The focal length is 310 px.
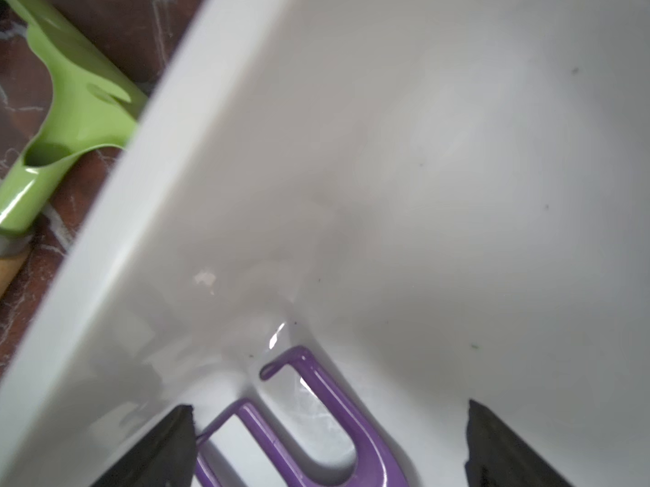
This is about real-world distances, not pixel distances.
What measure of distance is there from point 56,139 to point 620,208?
18.7 centimetres

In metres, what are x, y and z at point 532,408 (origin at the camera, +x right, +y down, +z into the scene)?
(0.069, 0.051, 0.101)

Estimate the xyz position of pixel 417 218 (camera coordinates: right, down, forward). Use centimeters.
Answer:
(3.0, -0.7, 9.9)

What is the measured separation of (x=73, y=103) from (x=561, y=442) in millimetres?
199

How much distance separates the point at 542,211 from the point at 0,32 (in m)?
0.202

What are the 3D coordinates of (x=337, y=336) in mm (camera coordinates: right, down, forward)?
(4, 30, 108)

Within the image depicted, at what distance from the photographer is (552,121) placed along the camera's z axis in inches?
3.48

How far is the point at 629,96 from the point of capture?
85 mm

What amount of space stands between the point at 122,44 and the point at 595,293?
17.5cm

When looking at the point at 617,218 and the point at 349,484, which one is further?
the point at 349,484

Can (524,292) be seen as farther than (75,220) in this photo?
No

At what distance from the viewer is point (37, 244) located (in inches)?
5.06

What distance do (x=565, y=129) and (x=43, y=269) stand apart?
19.7cm

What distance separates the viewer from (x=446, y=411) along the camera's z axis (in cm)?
10.6

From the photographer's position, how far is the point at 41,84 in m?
0.118

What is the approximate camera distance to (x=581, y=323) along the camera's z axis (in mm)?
95

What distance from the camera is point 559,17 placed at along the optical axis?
8.4cm

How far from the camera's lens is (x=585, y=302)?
3.69 inches

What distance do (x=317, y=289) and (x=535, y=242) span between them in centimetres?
7.0

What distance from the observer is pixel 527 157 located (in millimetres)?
91

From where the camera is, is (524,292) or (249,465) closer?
(524,292)
